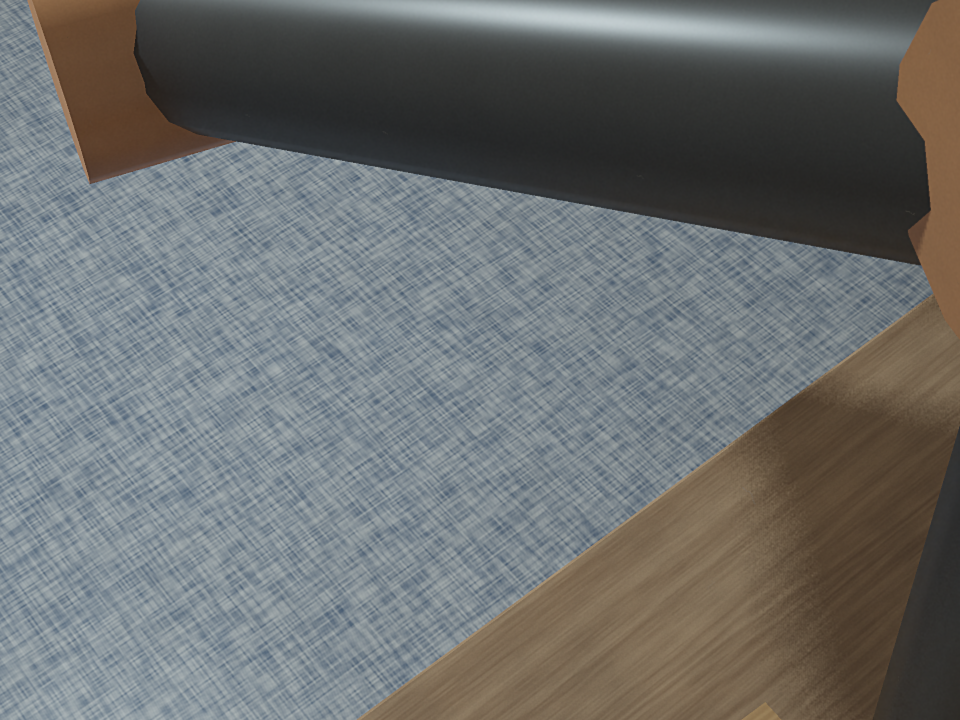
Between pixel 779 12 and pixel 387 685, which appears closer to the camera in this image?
pixel 779 12

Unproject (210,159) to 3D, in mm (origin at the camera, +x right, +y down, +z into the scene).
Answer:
(-338, -252, 1984)

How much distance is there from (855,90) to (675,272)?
5.144 feet

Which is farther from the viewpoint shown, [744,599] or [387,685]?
[387,685]

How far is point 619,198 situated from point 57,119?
178.1 cm

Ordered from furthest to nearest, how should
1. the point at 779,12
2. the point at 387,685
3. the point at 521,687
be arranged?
the point at 387,685 → the point at 521,687 → the point at 779,12

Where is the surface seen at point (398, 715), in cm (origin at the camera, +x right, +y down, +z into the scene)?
(-3.4, 15.0, 66.6)

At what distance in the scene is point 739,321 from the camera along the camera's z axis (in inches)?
71.30

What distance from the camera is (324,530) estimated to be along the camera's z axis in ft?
5.411

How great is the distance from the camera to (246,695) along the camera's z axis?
153.7 centimetres

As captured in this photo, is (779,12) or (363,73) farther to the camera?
(363,73)

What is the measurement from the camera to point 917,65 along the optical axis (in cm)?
28.1

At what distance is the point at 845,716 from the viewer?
663mm

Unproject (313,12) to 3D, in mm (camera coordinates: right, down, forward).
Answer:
(-46, -97, 441)

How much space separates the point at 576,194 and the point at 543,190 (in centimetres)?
1.5

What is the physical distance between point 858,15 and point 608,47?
0.209 ft

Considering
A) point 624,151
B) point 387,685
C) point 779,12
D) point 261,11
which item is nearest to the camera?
point 779,12

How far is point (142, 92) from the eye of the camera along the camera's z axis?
0.522 m

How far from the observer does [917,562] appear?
0.707 metres

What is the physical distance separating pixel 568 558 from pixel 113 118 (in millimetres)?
1156

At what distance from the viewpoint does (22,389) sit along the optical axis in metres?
1.768

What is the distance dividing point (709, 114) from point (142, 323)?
5.116ft

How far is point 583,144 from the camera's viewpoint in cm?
36.1
